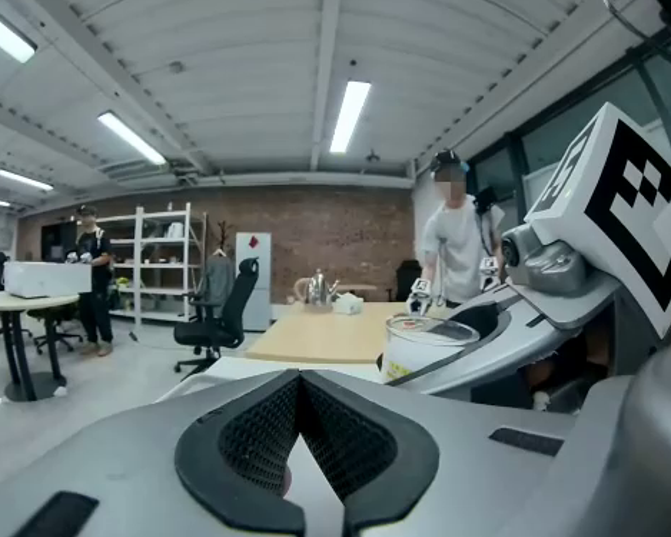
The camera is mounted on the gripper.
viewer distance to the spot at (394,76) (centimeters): 170.8
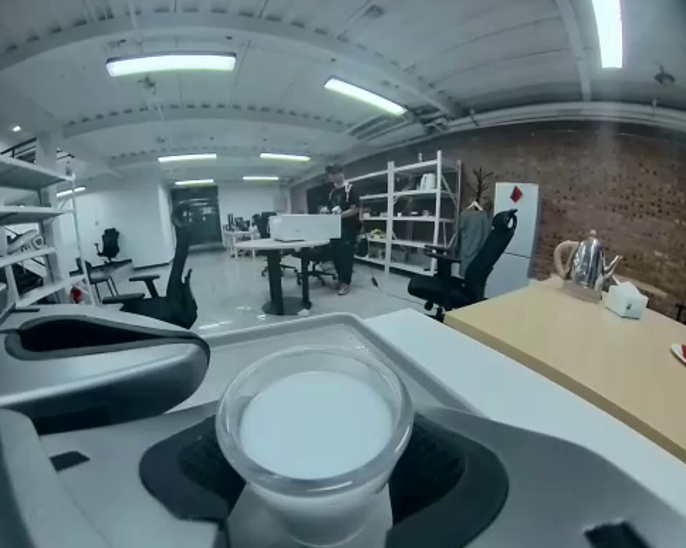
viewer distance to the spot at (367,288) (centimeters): 299.9
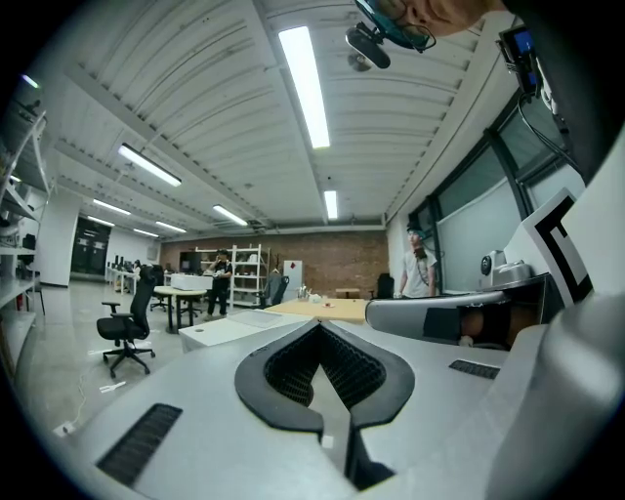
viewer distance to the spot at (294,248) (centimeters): 471.5
